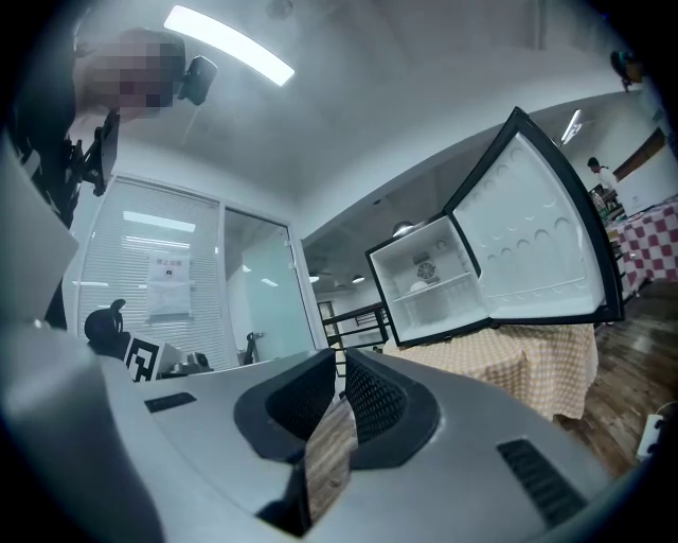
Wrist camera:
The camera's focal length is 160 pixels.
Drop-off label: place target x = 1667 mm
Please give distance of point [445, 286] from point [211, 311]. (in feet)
About 5.1 feet, straight-line.

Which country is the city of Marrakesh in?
Marrakesh is in Morocco.

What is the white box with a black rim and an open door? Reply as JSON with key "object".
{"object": "mini fridge"}

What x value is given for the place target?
The place target's x value is 1667 mm.

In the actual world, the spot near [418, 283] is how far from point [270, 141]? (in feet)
approx 8.9 feet

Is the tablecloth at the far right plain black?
No, it's checkered.

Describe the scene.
A fisheye view shows an indoor room with white walls, bright ceiling lights and a glass partition with blinds. Cloth-covered tables stand on the right above a wood-look floor, and a person with a blurred face is at the upper left. The gripper's dark textured jaws are in the foreground.

